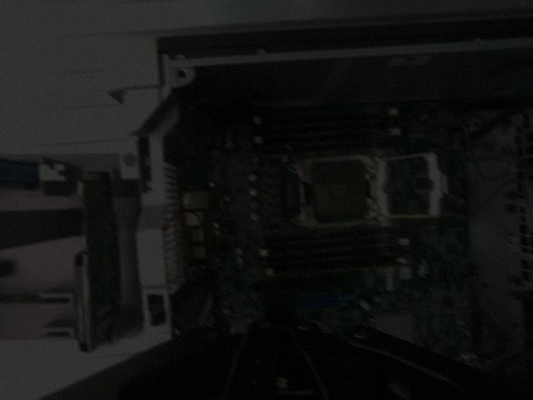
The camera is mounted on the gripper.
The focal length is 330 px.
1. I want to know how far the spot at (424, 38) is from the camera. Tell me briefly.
Close to 205 mm.
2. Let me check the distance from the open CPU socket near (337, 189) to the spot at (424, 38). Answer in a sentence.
They're about 173 mm apart.
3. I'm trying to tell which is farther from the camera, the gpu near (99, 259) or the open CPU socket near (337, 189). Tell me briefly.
The open CPU socket.
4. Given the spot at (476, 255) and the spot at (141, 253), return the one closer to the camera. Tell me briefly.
Going with the spot at (141, 253).
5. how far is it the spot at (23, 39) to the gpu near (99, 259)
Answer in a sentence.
That's roughly 273 mm.
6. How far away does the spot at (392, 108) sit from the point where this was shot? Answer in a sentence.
It's about 339 mm away.
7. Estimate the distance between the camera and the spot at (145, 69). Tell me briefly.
199 mm or so.
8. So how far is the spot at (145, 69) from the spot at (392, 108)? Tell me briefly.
Somewhere around 249 mm.
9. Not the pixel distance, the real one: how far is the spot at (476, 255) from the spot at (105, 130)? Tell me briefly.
approx 444 mm
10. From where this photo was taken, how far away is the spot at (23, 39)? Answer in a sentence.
That's 367 mm.
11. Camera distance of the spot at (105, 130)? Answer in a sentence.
It's about 368 mm away.
